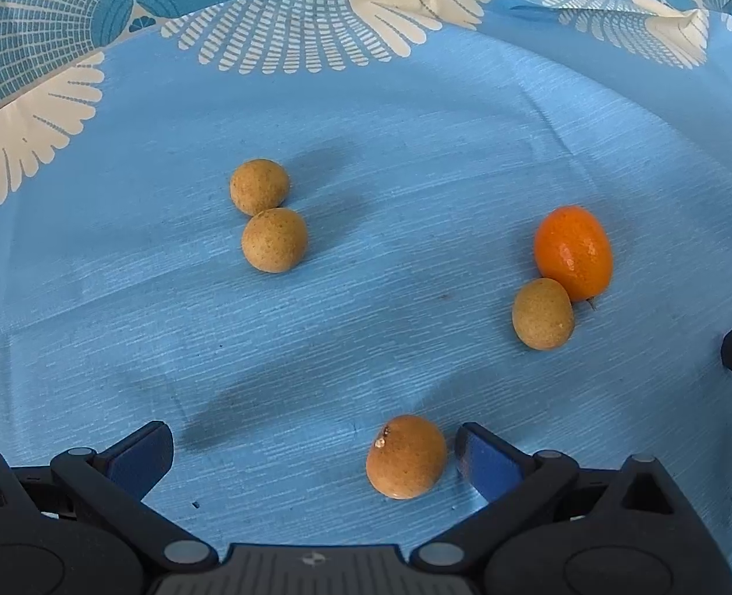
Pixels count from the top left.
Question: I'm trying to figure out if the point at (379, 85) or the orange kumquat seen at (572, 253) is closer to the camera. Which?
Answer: The orange kumquat seen at (572, 253).

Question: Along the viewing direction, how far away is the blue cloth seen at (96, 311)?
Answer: 17.1 centimetres.

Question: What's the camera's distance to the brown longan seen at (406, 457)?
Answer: 12.8 centimetres.

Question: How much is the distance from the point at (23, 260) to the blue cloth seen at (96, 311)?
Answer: 7.3 centimetres.

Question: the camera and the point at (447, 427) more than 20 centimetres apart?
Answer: No.

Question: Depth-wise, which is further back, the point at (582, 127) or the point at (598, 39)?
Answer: The point at (598, 39).

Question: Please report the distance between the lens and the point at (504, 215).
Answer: 19.1 centimetres.

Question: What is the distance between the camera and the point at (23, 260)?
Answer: 18.4 centimetres.

